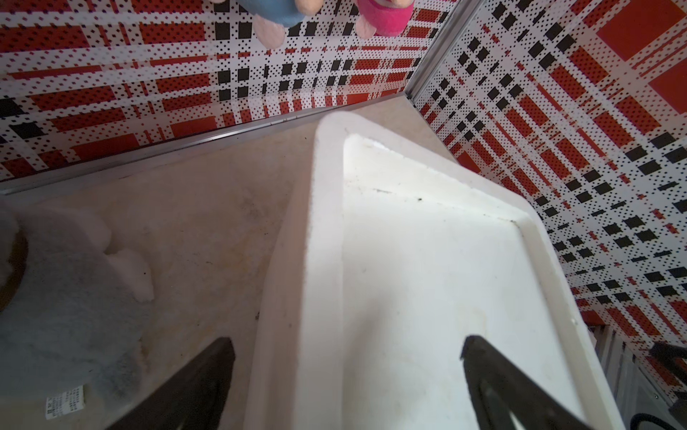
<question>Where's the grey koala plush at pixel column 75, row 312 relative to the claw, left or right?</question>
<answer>Left.</answer>
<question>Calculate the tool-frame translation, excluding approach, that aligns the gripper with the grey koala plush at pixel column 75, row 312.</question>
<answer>0.212 metres left, then 0.062 metres down.</answer>
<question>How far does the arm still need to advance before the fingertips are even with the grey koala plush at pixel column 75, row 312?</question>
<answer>Around 0.072 metres.</answer>
